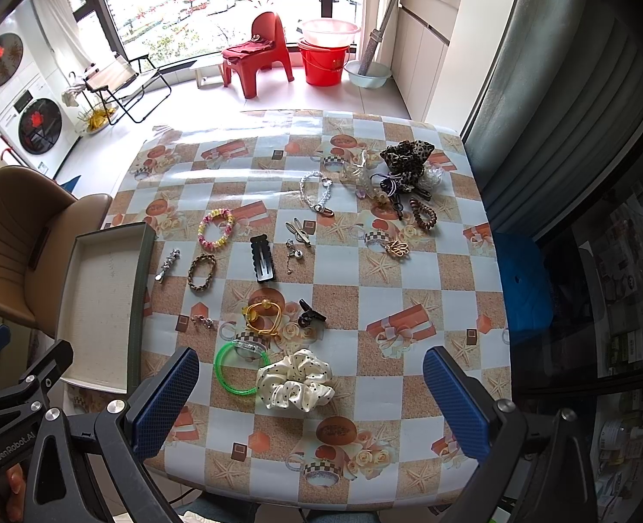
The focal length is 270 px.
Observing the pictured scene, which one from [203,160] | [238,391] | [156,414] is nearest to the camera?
[156,414]

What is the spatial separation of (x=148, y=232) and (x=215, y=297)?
17.8 cm

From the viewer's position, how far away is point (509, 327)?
0.503 meters

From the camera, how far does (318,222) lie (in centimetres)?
42.7

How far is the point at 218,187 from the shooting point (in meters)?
0.457

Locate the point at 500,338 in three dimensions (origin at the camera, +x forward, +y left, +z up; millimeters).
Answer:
(348, -293, -120)

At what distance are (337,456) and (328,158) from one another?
1.622ft

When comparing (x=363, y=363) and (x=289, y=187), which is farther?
(x=289, y=187)

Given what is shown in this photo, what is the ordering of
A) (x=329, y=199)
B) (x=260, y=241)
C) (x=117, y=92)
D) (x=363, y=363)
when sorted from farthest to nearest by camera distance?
(x=117, y=92)
(x=329, y=199)
(x=260, y=241)
(x=363, y=363)

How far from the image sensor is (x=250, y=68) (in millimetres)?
1312

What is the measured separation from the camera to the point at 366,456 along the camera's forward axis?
0.916ft

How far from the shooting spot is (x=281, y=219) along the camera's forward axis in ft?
1.407

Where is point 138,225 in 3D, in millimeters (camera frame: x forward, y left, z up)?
(389, 324, 69)

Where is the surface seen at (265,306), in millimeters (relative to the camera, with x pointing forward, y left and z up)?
(360, 78, -62)

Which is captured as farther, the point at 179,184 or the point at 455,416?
the point at 179,184

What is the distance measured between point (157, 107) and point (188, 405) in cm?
216.6

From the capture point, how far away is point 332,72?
1443 millimetres

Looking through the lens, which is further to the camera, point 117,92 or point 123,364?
point 117,92

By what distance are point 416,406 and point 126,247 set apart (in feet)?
1.812

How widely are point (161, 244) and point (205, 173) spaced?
167mm

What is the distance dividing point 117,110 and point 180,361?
271.4 centimetres

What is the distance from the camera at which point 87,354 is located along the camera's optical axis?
0.312m

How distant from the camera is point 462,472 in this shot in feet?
0.842
